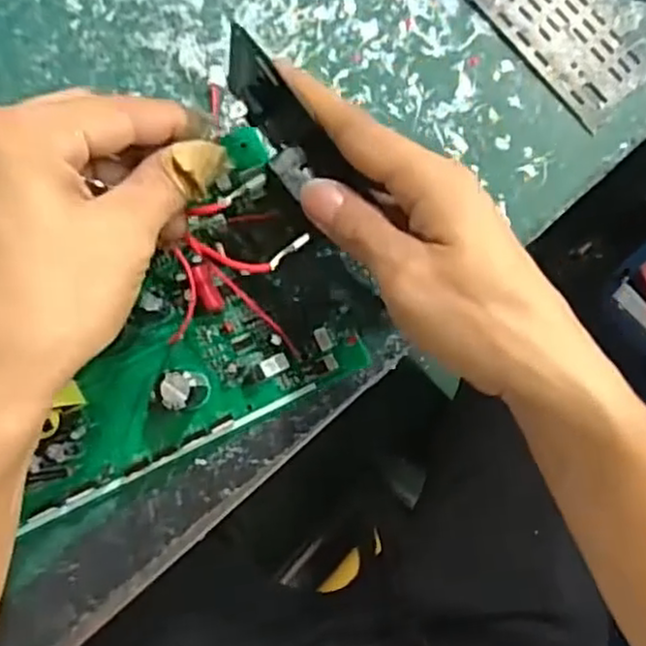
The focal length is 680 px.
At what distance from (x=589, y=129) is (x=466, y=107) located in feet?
0.215

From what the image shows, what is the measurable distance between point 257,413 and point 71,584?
0.119 metres

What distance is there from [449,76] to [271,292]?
0.142 meters

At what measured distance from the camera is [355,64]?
35.4cm

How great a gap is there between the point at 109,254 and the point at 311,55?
171 mm

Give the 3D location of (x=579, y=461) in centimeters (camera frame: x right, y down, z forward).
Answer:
(10.6, 5.7, 26.1)

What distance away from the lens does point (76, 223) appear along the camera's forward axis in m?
0.236

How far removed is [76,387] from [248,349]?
8.0cm

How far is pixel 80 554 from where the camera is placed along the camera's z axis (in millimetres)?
337

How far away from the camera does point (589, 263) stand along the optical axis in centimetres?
105.9

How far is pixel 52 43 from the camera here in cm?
36.0

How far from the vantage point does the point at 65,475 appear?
1.090 feet

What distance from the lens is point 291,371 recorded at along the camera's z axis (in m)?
0.337

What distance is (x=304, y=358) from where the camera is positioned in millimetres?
337

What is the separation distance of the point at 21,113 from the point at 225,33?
149 mm

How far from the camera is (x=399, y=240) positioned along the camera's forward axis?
25.0 cm

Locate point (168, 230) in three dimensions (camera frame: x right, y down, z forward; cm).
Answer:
(-5.8, -3.5, 28.6)

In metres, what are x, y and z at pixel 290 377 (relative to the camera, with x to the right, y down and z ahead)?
(-0.013, 0.028, 0.337)
